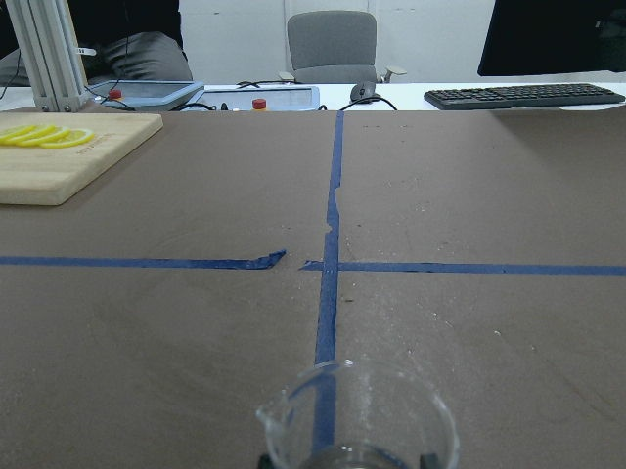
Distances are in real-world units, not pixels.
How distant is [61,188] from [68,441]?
0.264 meters

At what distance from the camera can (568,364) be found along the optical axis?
0.744 ft

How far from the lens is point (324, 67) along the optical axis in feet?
7.191

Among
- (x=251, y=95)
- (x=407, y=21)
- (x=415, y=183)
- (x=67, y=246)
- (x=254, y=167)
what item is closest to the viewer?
(x=67, y=246)

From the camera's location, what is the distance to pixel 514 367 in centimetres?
22.5

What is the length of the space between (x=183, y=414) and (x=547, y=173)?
40.0 cm

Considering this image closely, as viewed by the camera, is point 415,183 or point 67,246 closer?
point 67,246

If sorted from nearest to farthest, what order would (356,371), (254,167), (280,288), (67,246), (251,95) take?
(356,371), (280,288), (67,246), (254,167), (251,95)

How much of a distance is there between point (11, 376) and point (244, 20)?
95.36 inches

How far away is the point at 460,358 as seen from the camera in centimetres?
23.2

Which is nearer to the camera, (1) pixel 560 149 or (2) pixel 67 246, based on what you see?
(2) pixel 67 246

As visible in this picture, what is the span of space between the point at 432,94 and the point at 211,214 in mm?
875

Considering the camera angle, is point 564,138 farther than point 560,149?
Yes

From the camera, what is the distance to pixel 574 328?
0.250 metres

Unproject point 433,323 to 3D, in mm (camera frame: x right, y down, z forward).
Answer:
(67, 51, 255)

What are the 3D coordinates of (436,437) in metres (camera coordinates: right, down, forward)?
(0.052, 0.087, 0.192)

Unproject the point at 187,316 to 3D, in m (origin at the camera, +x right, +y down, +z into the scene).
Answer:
(-0.074, 0.049, 0.264)

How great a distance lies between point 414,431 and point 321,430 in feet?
0.132

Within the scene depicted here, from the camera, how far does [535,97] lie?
41.25 inches

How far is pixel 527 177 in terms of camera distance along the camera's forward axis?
1.425ft

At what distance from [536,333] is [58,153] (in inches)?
18.03

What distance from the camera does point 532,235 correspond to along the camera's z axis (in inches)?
13.33

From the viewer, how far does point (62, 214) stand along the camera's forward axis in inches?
15.00
